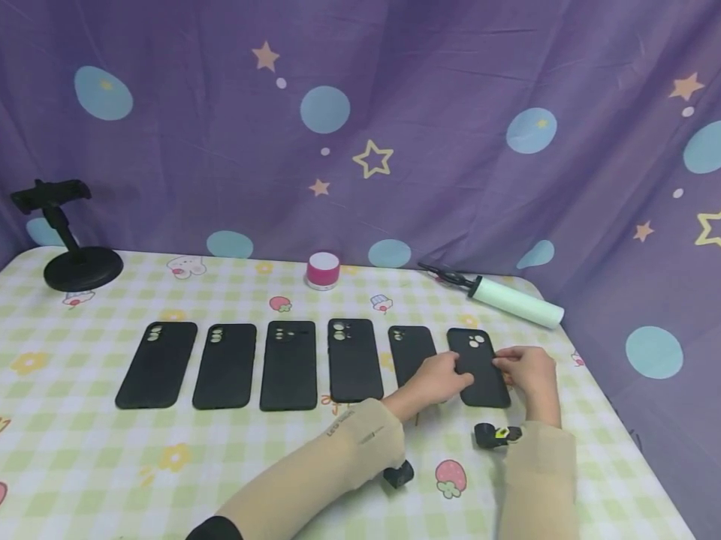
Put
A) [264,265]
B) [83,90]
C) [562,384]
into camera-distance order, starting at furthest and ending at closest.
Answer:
[264,265]
[562,384]
[83,90]

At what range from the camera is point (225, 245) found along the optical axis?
2.219ft

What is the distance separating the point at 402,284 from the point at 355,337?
0.593 ft

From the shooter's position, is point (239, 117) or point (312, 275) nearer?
point (239, 117)

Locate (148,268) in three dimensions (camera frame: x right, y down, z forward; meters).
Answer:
(-0.385, -0.003, 0.644)

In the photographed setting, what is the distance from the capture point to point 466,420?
20.10 inches

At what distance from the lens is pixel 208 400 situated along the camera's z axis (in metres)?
0.472

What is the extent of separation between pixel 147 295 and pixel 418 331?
0.464 m

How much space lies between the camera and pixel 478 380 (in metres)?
0.558

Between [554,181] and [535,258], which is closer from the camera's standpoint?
[554,181]

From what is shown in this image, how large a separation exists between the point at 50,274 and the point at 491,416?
29.80 inches

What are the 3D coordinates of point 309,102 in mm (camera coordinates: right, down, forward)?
(-73, -263, 505)

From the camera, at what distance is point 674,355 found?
51.0 cm

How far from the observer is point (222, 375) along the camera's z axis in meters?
0.501

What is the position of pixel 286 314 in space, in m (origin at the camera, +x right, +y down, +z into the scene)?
(-0.125, 0.084, 0.603)

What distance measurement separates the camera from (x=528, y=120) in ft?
1.812

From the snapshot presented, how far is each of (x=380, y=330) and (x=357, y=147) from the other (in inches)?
13.30

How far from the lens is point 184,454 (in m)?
0.422

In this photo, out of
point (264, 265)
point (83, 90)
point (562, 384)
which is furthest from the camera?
point (264, 265)

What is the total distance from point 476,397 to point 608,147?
1.529 feet

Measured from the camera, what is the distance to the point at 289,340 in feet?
1.840

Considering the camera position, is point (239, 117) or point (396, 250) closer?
point (239, 117)

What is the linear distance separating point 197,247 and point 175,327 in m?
0.198
